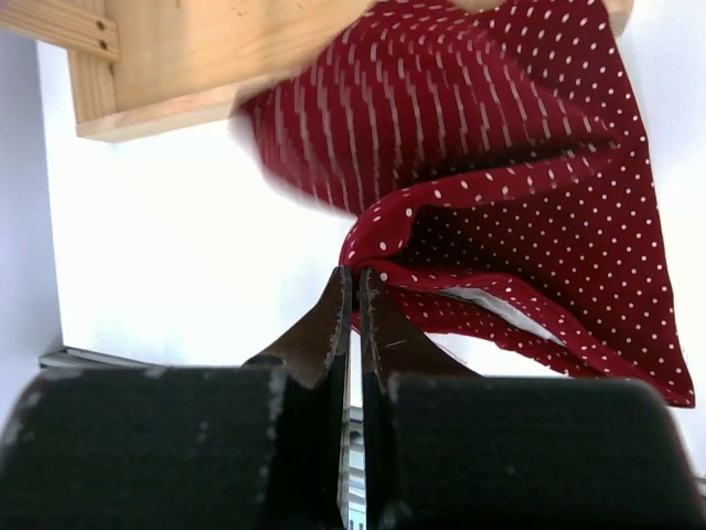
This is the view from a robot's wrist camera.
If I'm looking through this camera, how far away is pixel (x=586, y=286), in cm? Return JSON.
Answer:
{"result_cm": 36.1}
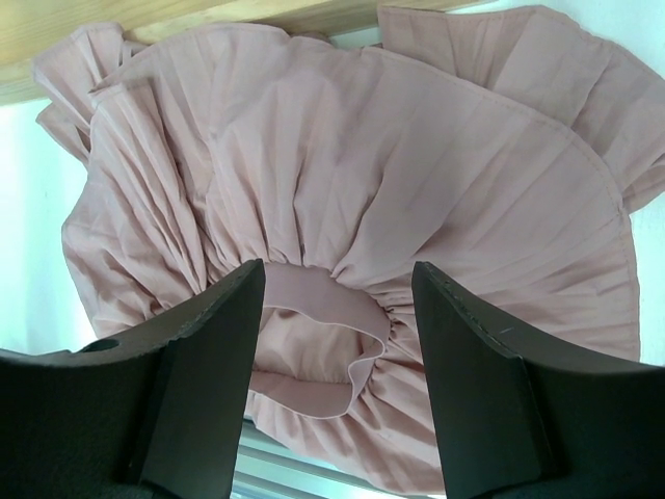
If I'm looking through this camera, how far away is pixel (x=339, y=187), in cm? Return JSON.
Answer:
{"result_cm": 23.6}
